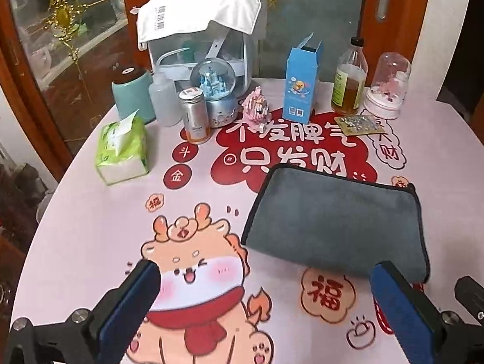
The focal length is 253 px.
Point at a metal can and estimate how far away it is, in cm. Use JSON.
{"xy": [195, 114], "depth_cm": 46.1}
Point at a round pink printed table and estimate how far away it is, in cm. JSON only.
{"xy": [101, 225], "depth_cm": 38.7}
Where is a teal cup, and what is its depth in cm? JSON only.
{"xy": [132, 93], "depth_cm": 49.0}
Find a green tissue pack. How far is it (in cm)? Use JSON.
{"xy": [122, 150], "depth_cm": 41.9}
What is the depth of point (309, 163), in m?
0.487
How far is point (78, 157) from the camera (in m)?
0.499
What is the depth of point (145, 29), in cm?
44.7
